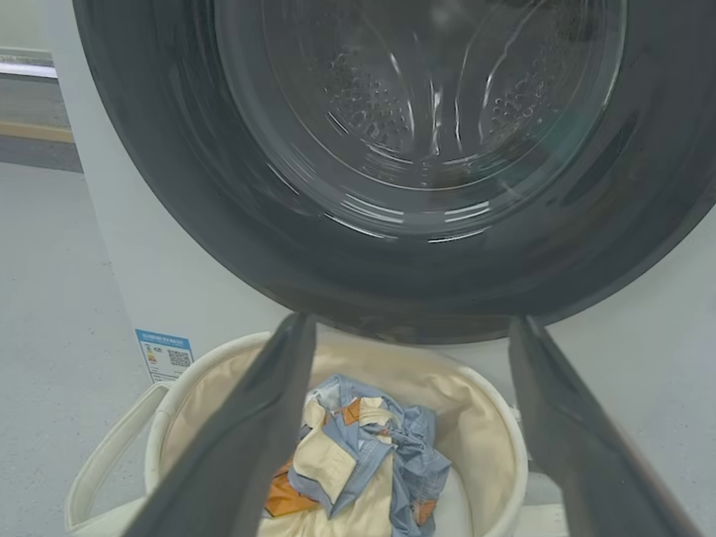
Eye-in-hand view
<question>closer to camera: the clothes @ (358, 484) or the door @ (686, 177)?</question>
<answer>The door.</answer>
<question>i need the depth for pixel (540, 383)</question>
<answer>8.0cm.</answer>
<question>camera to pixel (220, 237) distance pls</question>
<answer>44.8cm.</answer>
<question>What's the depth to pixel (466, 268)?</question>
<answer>40.9cm.</answer>
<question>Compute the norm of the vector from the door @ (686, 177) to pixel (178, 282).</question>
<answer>46.7cm.</answer>
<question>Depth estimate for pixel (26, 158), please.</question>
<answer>133.1cm.</answer>
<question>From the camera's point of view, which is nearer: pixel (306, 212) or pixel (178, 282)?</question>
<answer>Pixel (306, 212).</answer>
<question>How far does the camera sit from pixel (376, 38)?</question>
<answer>40.2cm.</answer>
